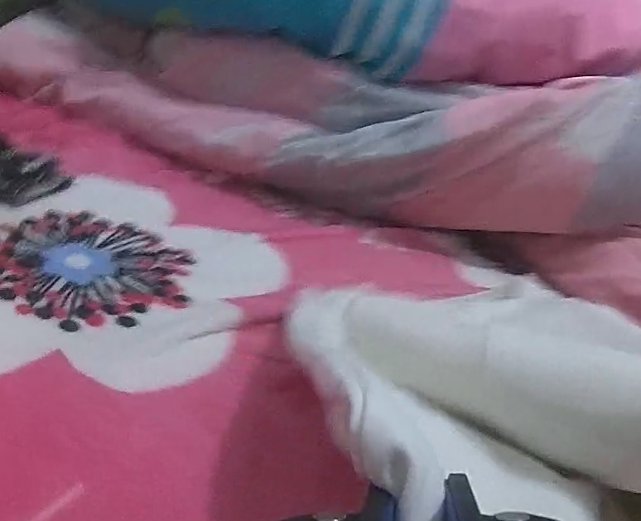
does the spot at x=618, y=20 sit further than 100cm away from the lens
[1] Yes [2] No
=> 2
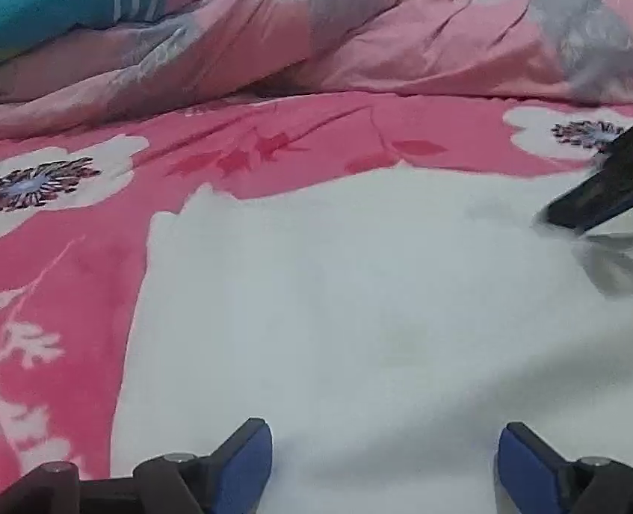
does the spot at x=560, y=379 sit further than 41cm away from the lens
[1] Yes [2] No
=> 2
